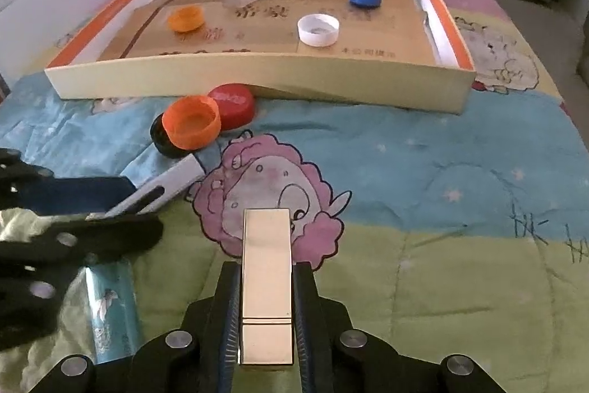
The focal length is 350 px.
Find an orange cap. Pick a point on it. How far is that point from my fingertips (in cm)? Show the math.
Where the fingertips would meet: pixel (270, 278), depth ≈ 12.9 cm
Orange cap: pixel (192, 123), depth ≈ 17.6 cm
Forward = object depth - fingertip depth = 17.6 - 12.9 = 4.7 cm
Right of the fingertips ≈ -4.0 cm
Down from the fingertips ≈ -6.7 cm
Straight-line distance = √(forward² + right² + down²) = √(4.7² + (-4.0)² + (-6.7)²) = 9.1 cm
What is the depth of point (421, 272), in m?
0.135
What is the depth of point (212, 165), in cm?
18.2
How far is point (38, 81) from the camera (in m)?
0.273
